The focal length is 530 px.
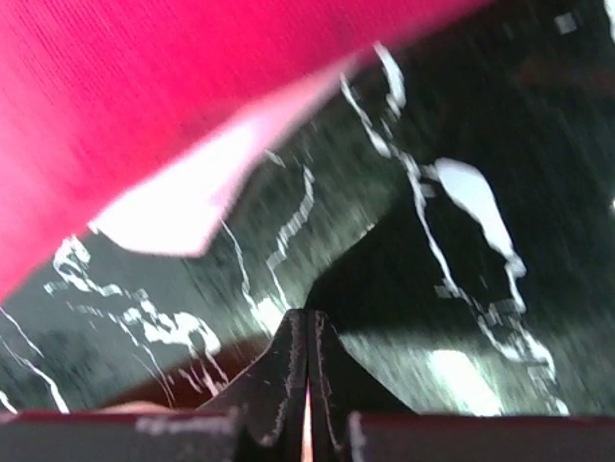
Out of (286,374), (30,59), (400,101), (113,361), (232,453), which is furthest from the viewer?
(113,361)

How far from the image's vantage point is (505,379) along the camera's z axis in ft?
0.436

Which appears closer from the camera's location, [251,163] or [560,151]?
[560,151]

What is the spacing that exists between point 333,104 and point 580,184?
0.190 feet

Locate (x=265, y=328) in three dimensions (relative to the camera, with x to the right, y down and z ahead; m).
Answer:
(-0.013, 0.030, 0.161)

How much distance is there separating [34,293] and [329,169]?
0.138 metres

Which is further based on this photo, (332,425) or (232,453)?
(332,425)

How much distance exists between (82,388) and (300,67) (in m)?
0.190

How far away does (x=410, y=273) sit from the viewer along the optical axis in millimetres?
134

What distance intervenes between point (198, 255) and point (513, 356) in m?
0.094

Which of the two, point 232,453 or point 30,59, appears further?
point 30,59

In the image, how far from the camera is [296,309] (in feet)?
0.475

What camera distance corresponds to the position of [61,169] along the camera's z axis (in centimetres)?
8.0

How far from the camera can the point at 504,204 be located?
0.389 ft

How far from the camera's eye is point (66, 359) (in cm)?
21.0

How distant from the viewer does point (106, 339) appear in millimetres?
195

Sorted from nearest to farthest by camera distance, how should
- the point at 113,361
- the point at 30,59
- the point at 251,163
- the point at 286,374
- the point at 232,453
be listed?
the point at 232,453
the point at 30,59
the point at 286,374
the point at 251,163
the point at 113,361

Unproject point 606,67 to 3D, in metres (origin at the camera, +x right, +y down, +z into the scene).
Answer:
(0.058, -0.031, 0.102)

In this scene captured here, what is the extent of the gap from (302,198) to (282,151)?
13 mm

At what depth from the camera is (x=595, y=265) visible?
11.4cm

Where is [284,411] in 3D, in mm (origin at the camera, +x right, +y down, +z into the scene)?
(-4, 27, 79)

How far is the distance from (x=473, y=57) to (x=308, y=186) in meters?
0.050

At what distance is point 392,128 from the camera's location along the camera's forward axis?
123 mm
